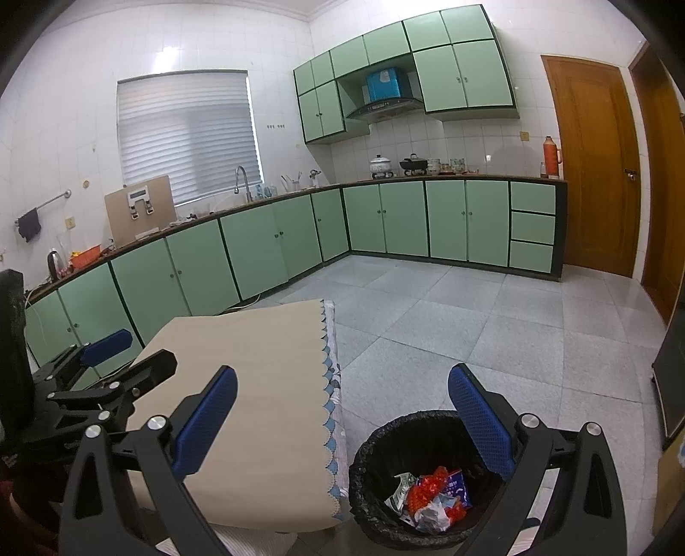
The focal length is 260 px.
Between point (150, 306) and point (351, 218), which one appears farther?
point (351, 218)

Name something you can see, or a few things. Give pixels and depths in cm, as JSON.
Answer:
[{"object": "black plastic bag", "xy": [377, 453], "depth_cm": 51.4}, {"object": "grey speckled tile floor", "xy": [471, 325], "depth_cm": 133.3}]

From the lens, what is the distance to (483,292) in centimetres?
165.0

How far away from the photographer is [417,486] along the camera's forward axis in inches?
19.82

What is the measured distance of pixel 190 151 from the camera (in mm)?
1855

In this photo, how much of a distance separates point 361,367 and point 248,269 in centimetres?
127.0

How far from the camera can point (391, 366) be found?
117.0 cm

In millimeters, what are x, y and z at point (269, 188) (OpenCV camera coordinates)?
(-776, -1100, 2574)

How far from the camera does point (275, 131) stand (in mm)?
2481

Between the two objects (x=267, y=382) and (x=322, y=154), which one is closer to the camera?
(x=267, y=382)

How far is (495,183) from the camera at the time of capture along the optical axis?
1.630 m

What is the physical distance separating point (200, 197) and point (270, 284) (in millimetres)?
1060

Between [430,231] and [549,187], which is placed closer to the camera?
[549,187]

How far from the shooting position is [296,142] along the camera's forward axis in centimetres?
270.9

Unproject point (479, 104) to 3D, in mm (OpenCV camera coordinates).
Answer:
(1082, -1480, 1478)

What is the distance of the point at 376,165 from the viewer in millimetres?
2467

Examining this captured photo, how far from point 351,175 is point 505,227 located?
6.648 feet

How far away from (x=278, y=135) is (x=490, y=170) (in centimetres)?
226.5
